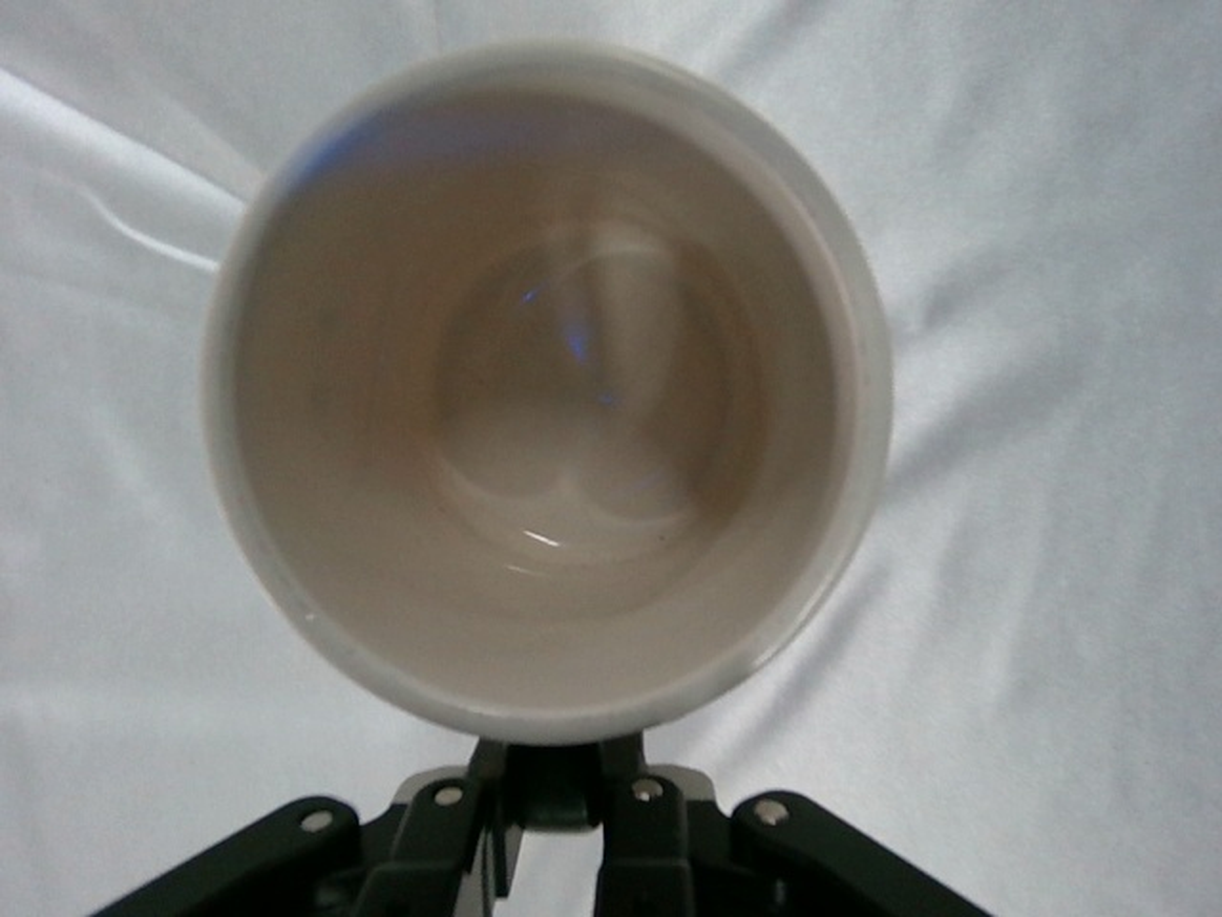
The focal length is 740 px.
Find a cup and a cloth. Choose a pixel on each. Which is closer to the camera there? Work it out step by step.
Cup: pixel (548, 358), depth ≈ 18.2 cm
Cloth: pixel (999, 698), depth ≈ 25.2 cm
Compare the depths: 18.2 < 25.2
Closer to the camera: cup
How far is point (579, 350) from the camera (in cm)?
18.1
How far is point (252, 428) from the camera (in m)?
0.113
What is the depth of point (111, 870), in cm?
25.0
